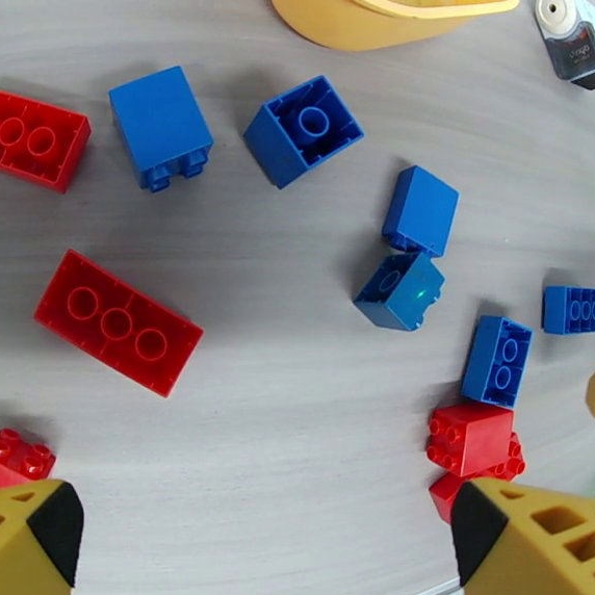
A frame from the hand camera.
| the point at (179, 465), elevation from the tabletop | 0.0 centimeters. |
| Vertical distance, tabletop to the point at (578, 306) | 2.3 centimeters. |
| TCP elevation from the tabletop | 10.9 centimeters. |
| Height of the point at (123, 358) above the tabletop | 2.0 centimeters. |
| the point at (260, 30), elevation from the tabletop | 0.0 centimeters. |
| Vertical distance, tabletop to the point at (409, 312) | 3.1 centimeters. |
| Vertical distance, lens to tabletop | 19.4 centimeters. |
